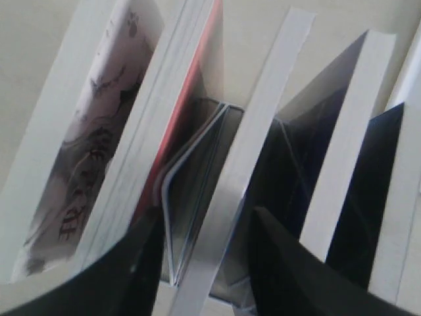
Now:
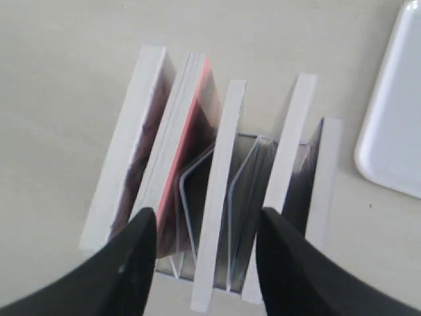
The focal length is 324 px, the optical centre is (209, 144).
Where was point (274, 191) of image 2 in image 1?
[319, 214]
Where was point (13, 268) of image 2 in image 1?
out of view
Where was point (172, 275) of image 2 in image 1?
hidden
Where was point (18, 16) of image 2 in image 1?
out of view
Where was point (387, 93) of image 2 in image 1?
[416, 72]
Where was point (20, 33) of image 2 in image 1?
out of view
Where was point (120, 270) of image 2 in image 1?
on the gripper
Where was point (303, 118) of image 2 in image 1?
[372, 102]
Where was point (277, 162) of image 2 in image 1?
[326, 169]
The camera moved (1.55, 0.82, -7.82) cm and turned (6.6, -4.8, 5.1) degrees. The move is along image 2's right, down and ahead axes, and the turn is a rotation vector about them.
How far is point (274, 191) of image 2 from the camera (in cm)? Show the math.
Same point in image 1: (319, 214)
Lens distortion: small
Corrected for the turn = (319, 214) rotated by (-6.6, 4.8, -5.1) degrees = (362, 245)
Shift in x = 362 - 274 = 88 px
Pixels from centre = 362 - 209 = 153 px
Depth = (focal length * move right - pixels from centre * move ahead) / shift = (324 * 1.55 - 153 * (-7.82)) / 88 = (502.2 - (-1196.46)) / 88 = 1698.66 / 88 = 19.3 cm
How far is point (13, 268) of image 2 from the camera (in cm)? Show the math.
Same point in image 1: out of view, so can't triangulate
Depth by eye: about 41.9 cm
